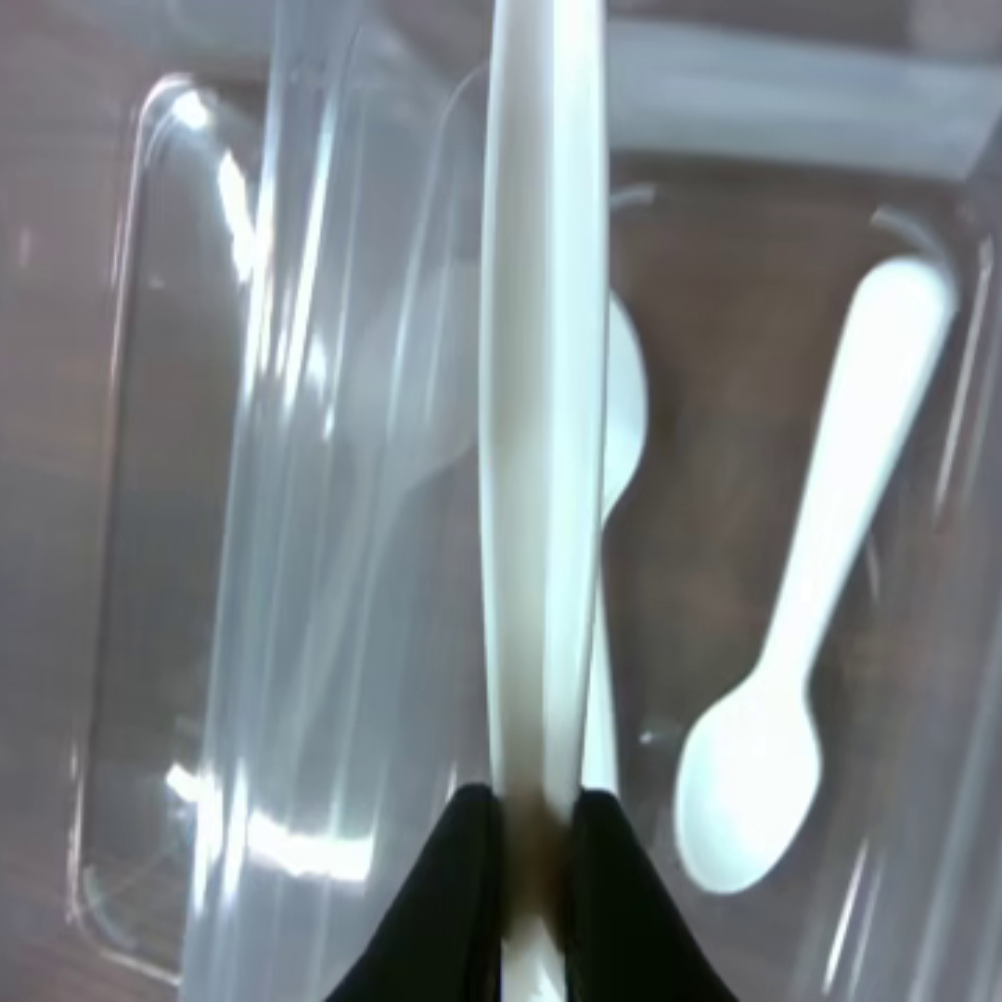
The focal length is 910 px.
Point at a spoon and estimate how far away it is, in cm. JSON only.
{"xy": [750, 766], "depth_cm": 23.5}
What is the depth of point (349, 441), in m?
0.261
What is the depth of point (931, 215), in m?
0.214
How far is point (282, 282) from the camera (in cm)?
26.4
